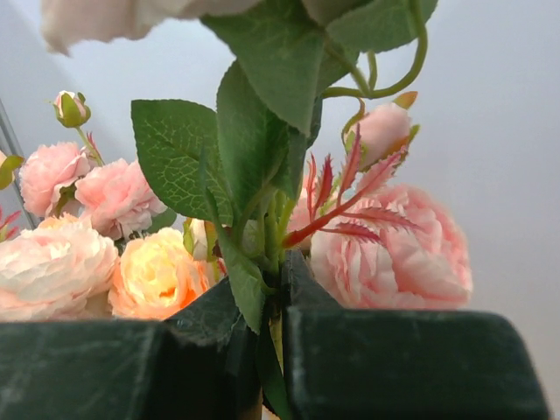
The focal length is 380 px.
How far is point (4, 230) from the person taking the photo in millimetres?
263

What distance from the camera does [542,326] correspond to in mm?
496

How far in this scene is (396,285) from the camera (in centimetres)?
14.9

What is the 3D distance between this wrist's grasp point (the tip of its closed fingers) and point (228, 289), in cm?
5.3

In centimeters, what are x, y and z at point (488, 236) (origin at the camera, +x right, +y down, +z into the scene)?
(27.2, 3.5, 47.7)

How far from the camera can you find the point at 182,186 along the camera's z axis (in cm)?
9.5

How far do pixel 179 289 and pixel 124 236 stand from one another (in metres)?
0.120

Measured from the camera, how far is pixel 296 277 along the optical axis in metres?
0.106

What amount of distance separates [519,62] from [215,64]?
37.5 cm

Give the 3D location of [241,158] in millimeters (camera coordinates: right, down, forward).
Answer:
(-8, -11, 80)

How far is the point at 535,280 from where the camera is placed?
475 mm

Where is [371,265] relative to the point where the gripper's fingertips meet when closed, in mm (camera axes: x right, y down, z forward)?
(38, 5, 1)

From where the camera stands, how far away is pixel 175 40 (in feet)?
1.769

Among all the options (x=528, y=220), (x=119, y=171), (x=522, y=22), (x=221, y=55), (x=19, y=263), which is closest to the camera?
(x=19, y=263)

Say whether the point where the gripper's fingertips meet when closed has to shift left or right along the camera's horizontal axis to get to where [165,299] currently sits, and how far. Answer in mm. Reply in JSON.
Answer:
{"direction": "left", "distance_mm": 61}

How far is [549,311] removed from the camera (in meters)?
0.482

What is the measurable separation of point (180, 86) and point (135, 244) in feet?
1.315

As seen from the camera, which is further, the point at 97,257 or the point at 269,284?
the point at 97,257

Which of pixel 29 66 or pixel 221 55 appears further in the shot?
pixel 29 66

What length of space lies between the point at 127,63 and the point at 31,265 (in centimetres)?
47.8

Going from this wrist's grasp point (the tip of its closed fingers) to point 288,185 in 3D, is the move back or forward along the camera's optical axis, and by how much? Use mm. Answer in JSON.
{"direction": "back", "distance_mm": 68}

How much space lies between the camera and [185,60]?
0.546m

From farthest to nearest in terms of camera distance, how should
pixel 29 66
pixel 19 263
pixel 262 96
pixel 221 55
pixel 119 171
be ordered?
pixel 29 66, pixel 221 55, pixel 119 171, pixel 19 263, pixel 262 96

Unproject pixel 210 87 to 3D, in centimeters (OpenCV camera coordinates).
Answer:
(-10.0, -17.7, 54.5)

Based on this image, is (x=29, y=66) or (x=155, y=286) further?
(x=29, y=66)

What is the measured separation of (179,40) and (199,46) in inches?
1.35

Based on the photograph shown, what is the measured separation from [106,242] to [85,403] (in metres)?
0.221
